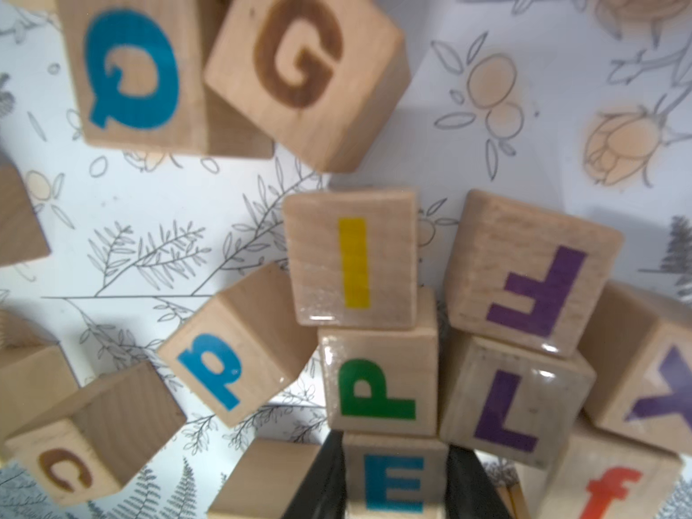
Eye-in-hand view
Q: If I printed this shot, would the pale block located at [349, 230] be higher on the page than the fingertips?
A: Yes.
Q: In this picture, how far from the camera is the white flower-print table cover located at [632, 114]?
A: The camera depth at the white flower-print table cover is 0.079 m.
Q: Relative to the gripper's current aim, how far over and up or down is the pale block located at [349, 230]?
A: For a straight-on approach to the pale block located at [349, 230], shift the end effector 0.009 m left and 0.066 m up.
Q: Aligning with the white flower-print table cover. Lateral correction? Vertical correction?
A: In the plane perpendicular to the gripper's axis, the tool must move to align with the white flower-print table cover by 0.063 m right and 0.087 m up.
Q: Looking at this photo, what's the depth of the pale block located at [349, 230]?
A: The distance between the camera and the pale block located at [349, 230] comes out to 0.064 m.
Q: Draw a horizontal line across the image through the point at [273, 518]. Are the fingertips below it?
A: No.
